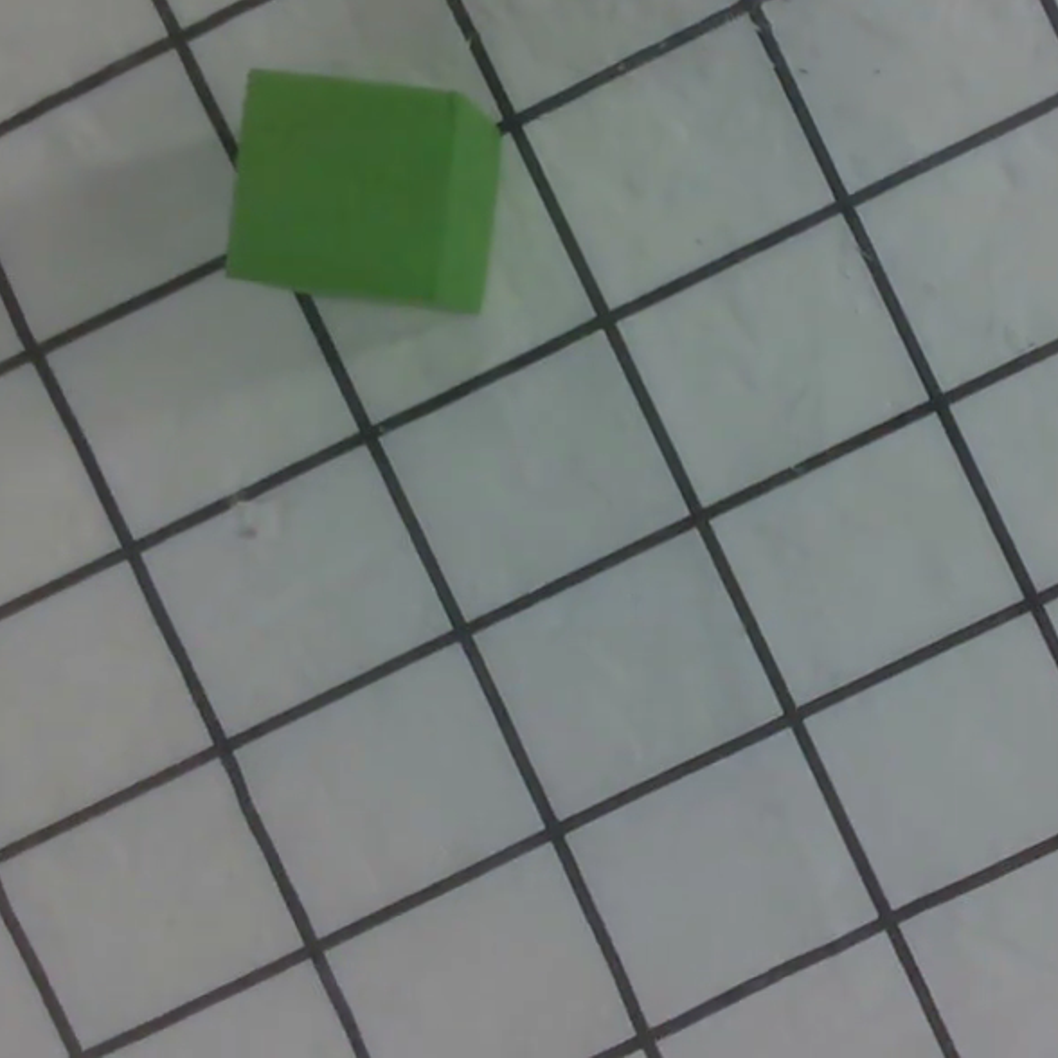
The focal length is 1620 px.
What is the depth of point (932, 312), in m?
0.293
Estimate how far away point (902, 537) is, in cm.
29.1
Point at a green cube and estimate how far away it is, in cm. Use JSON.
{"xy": [367, 191], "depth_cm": 26.2}
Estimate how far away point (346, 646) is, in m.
0.293
